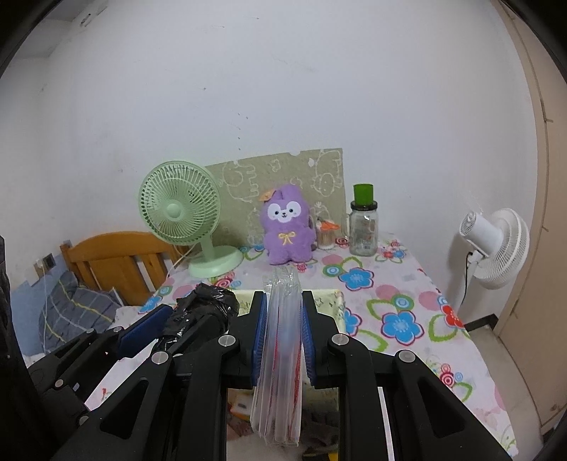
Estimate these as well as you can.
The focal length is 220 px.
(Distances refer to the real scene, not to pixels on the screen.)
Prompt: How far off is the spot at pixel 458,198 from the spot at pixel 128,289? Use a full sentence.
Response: The spot at pixel 128,289 and the spot at pixel 458,198 are 144.5 cm apart.

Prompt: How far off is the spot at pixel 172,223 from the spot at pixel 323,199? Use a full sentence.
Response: The spot at pixel 323,199 and the spot at pixel 172,223 are 43.3 cm apart.

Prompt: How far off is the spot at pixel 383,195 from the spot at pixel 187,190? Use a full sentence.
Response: The spot at pixel 187,190 and the spot at pixel 383,195 are 55.9 cm apart.

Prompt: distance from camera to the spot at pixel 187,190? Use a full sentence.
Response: In this image, the depth of the spot at pixel 187,190 is roughly 44.3 cm.

